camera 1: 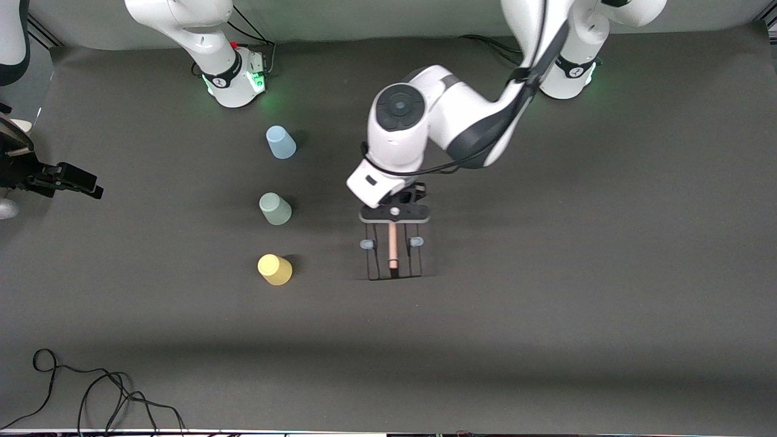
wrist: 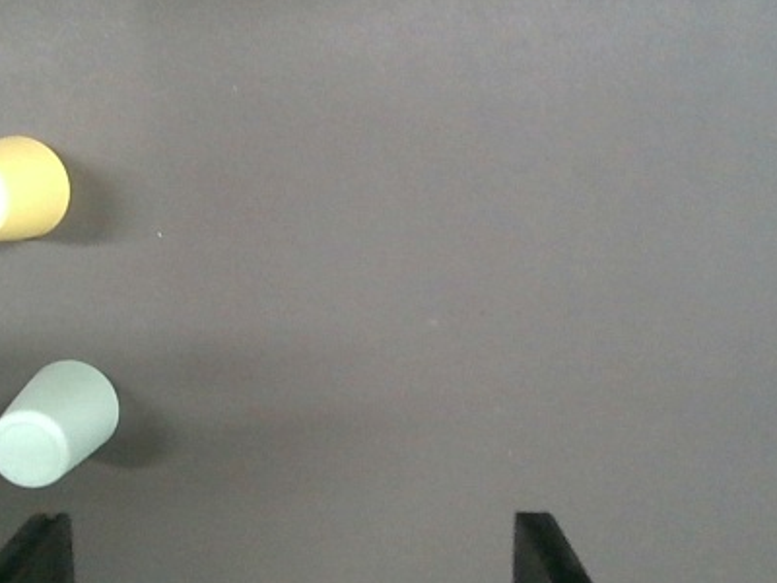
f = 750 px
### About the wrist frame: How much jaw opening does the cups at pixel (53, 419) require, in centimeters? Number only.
6.4

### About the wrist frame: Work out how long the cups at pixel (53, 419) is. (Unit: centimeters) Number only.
10.5

